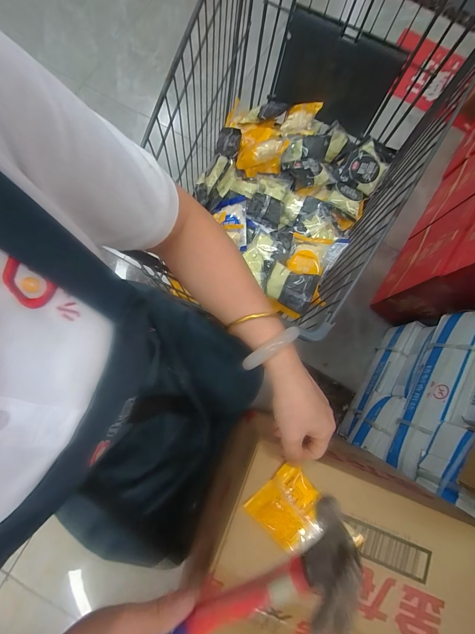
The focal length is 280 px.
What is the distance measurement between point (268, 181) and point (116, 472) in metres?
0.597

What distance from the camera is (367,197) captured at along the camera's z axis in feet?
1.842

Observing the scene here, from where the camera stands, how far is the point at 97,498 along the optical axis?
441mm

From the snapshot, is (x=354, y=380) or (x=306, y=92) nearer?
(x=306, y=92)

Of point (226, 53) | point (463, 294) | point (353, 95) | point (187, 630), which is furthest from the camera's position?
point (463, 294)

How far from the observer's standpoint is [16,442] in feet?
0.604

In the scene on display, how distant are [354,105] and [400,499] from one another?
0.734 metres

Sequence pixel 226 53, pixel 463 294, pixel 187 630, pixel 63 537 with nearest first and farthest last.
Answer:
pixel 187 630, pixel 226 53, pixel 463 294, pixel 63 537

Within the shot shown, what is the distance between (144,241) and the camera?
0.886ft

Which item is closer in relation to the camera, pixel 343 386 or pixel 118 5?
pixel 343 386

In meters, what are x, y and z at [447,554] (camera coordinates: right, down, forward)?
(0.229, 0.258, 0.303)

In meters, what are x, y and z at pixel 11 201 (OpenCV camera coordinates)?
(-0.121, -0.062, 0.150)

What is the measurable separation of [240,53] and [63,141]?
0.584 m

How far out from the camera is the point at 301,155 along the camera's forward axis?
572 mm

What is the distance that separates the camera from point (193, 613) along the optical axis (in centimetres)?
21.4

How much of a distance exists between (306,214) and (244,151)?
0.575 ft

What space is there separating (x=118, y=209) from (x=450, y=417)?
0.727 meters

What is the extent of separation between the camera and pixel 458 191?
37.67 inches

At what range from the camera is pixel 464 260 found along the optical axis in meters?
0.661

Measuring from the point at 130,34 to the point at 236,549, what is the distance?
1880 mm

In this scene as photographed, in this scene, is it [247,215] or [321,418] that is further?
[247,215]

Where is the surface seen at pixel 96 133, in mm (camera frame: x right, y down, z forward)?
(-101, -131, 199)

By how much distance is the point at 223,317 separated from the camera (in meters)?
0.302
